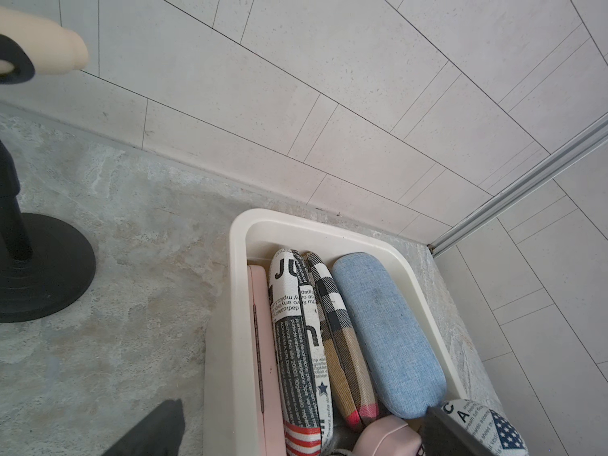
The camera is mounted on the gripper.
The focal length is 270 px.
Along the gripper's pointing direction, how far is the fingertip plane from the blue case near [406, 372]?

12.0 cm.

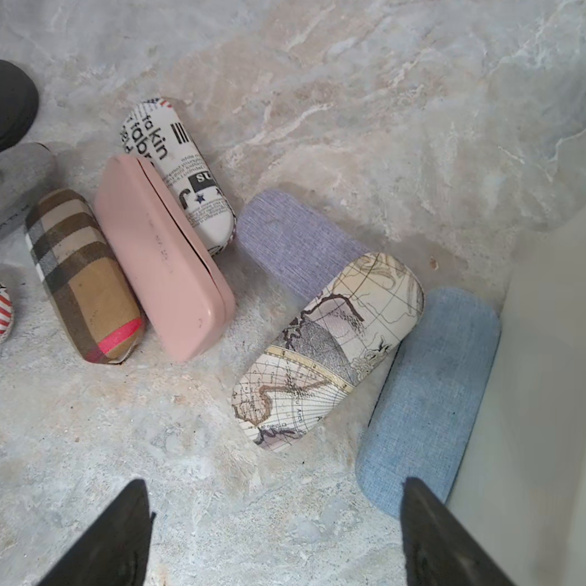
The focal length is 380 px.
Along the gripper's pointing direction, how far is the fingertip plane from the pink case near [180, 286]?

18.9 cm.

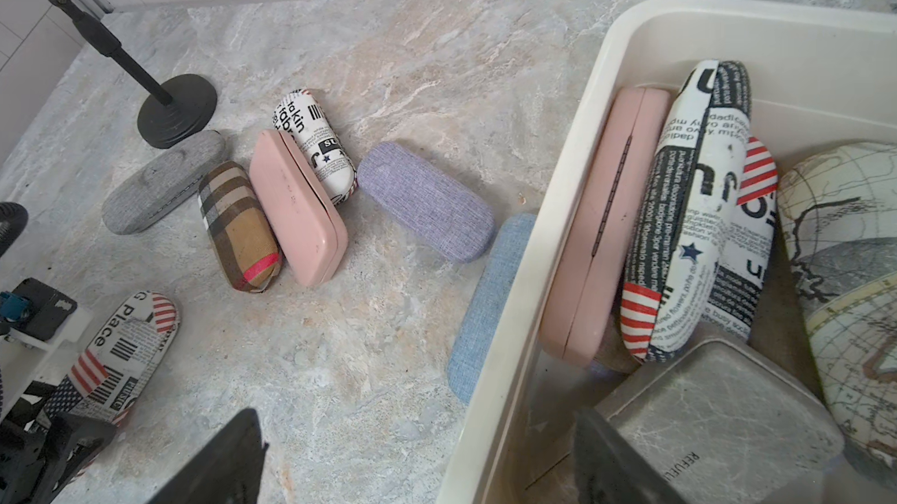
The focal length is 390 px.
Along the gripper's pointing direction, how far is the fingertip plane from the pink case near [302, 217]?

26.3 cm.

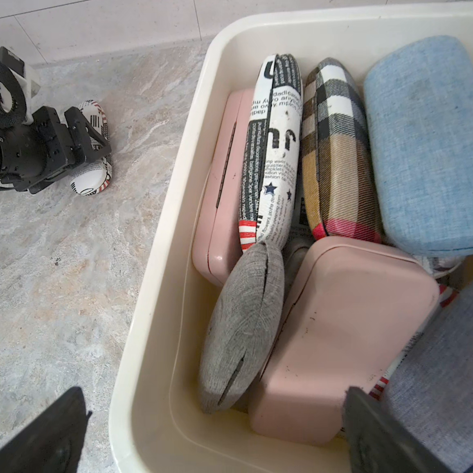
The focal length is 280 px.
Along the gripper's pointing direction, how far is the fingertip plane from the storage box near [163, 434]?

4.6 cm.

